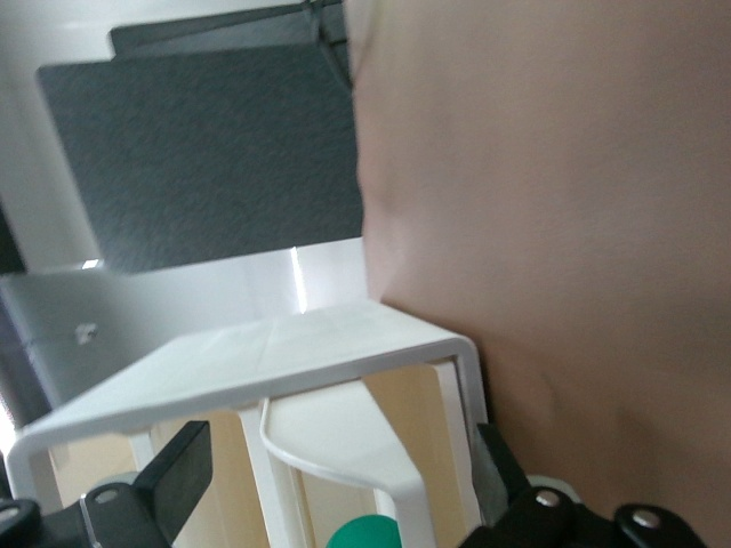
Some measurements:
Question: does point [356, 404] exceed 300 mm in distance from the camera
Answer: No

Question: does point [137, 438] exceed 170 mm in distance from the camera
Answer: Yes

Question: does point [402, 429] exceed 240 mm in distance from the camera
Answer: Yes

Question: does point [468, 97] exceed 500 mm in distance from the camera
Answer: No

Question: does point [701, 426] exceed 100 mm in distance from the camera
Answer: Yes

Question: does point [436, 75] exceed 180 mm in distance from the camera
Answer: Yes

